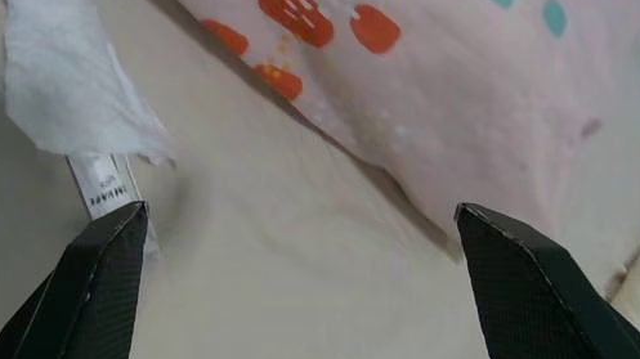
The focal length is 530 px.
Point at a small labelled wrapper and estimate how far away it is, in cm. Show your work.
Position in the image: (106, 185)
Endpoints: (79, 189), (130, 168)
Size in pixels = √((130 - 79)² + (189 - 168)²) = 55 px
Physical size ≈ 2.7 cm
Depth = focal length × physical size / size in pixels = 530 × 2.7 / 55 = 26.0 cm
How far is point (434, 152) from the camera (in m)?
0.318
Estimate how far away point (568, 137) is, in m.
0.317
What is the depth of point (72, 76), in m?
0.258
